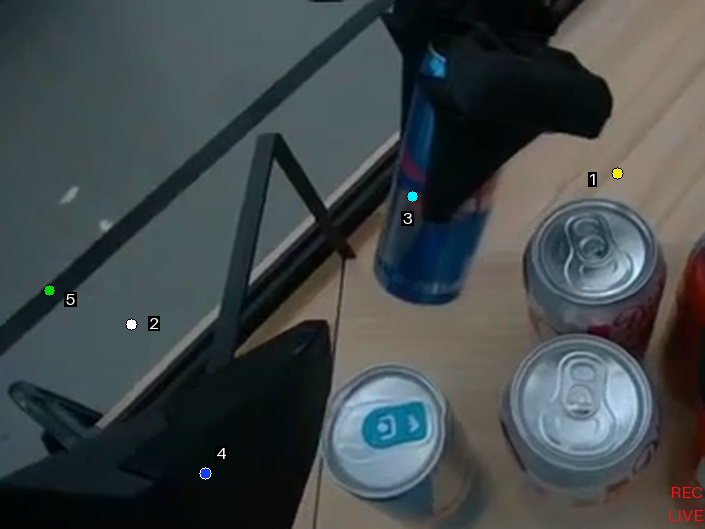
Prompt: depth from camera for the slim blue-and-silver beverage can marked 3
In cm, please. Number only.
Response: 30.4

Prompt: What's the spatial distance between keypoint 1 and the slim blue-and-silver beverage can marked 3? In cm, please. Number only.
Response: 24.5

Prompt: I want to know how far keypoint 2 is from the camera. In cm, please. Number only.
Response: 159.8

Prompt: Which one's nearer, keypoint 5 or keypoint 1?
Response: keypoint 1

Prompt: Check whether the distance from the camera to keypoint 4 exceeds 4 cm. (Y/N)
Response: Y

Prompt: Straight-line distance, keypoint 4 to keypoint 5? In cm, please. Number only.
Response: 178.6

